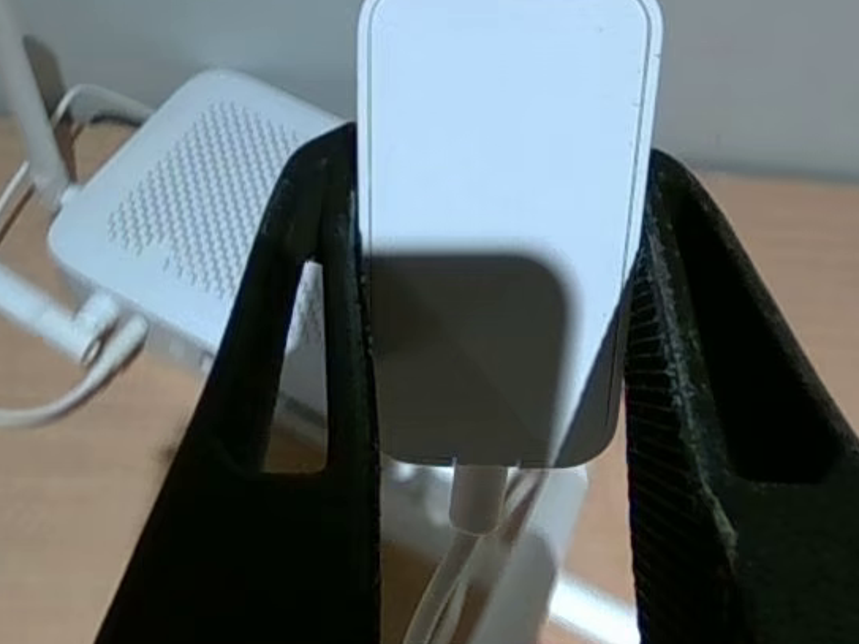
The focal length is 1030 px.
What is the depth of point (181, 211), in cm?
40.0
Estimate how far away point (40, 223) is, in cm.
43.3
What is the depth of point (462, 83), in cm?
10.1
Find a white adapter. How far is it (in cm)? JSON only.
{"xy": [513, 21], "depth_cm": 9.8}
